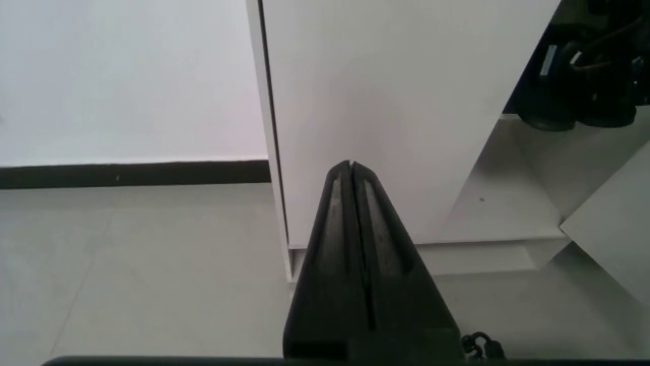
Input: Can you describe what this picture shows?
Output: A closed black gripper points toward a white cabinet with an open compartment holding dark objects, standing on a pale grey floor beside a white wall with a black baseboard.
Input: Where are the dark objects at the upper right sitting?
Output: They are on a shelf inside the open white cabinet.
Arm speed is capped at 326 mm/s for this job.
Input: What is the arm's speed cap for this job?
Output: 326 mm/s
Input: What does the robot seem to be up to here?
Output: It may be working around an open cabinet, but the exact task isn't clear from this view.
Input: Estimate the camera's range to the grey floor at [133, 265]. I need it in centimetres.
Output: 57.5 cm.
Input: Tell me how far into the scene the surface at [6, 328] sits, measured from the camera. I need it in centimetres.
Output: 51.2 cm.
